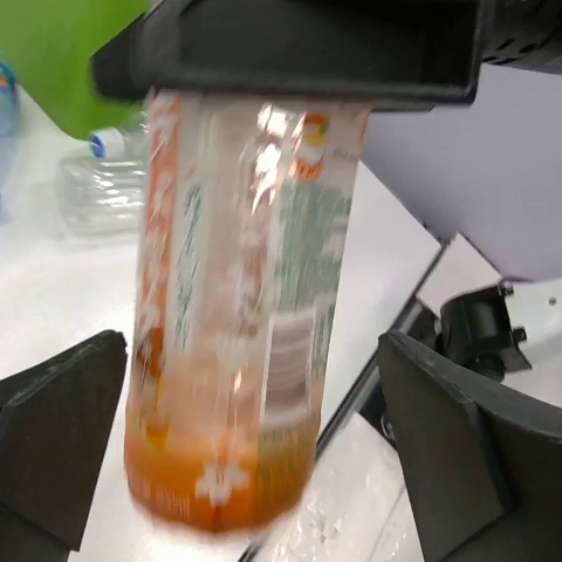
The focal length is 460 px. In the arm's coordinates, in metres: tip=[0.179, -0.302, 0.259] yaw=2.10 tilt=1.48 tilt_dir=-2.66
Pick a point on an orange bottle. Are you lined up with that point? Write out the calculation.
Orange bottle: pixel (232, 316)
Where the gripper would land if lowered vertically: (107, 476)
Error right in the picture ~ -0.022 m, ignoring height (the point only appears right of the landing spot because of the viewpoint)
Error up in the picture ~ -0.015 m, ignoring height (the point only appears above the landing spot because of the viewpoint)
Picture right, in the arm's axes = (cos(yaw), sin(yaw)) = (cos(2.10), sin(2.10)) = (-0.505, 0.863)
Picture up, in the arm's axes = (-sin(yaw), cos(yaw)) = (-0.863, -0.505)
Move = error right * picture right + error up * picture up = -0.022 * (-0.505, 0.863) + (-0.015) * (-0.863, -0.505) = (0.024, -0.011) m
New position = tip + move = (0.179, -0.302) + (0.024, -0.011) = (0.203, -0.313) m
Distance to move = sqrt(0.024**2 + (-0.011)**2) = 0.026 m
Lined up (within 0.02 m)? 0.026 >= 0.02, so no
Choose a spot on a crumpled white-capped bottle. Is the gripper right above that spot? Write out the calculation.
Crumpled white-capped bottle: pixel (118, 143)
Where the gripper would land if lowered vertically: (107, 476)
Error right in the picture ~ -0.051 m, ignoring height (the point only appears right of the landing spot because of the viewpoint)
Error up in the picture ~ 0.288 m
Picture right, in the arm's axes = (cos(yaw), sin(yaw)) = (cos(2.10), sin(2.10)) = (-0.505, 0.863)
Picture up, in the arm's axes = (-sin(yaw), cos(yaw)) = (-0.863, -0.505)
Move = error right * picture right + error up * picture up = -0.051 * (-0.505, 0.863) + 0.288 * (-0.863, -0.505) = (-0.223, -0.189) m
New position = tip + move = (0.179, -0.302) + (-0.223, -0.189) = (-0.044, -0.491) m
Distance to move = sqrt((-0.223)**2 + (-0.189)**2) = 0.292 m
Lined up (within 0.02 m)? 0.292 >= 0.02, so no
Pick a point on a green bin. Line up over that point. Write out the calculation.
Green bin: pixel (45, 47)
Where the gripper would land if lowered vertically: (107, 476)
Error right in the picture ~ -0.133 m
Error up in the picture ~ 0.339 m
Picture right, in the arm's axes = (cos(yaw), sin(yaw)) = (cos(2.10), sin(2.10)) = (-0.505, 0.863)
Picture up, in the arm's axes = (-sin(yaw), cos(yaw)) = (-0.863, -0.505)
Move = error right * picture right + error up * picture up = -0.133 * (-0.505, 0.863) + 0.339 * (-0.863, -0.505) = (-0.225, -0.286) m
New position = tip + move = (0.179, -0.302) + (-0.225, -0.286) = (-0.046, -0.588) m
Distance to move = sqrt((-0.225)**2 + (-0.286)**2) = 0.364 m
Lined up before moving (within 0.02 m)? 0.364 >= 0.02, so no
